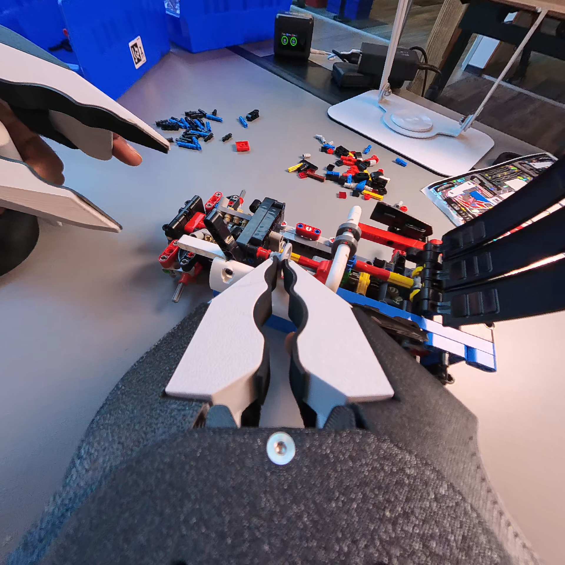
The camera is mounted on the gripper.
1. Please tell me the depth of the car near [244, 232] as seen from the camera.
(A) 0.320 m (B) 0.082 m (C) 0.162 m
(C)
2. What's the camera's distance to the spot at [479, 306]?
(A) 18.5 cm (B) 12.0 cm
(B)
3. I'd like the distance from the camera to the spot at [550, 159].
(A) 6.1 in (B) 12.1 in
(B)
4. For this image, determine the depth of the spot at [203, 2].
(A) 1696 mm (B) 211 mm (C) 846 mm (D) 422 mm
(D)
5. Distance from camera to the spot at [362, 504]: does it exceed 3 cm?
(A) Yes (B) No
(A)
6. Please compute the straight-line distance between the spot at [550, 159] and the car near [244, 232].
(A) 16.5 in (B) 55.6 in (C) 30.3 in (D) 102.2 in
(A)
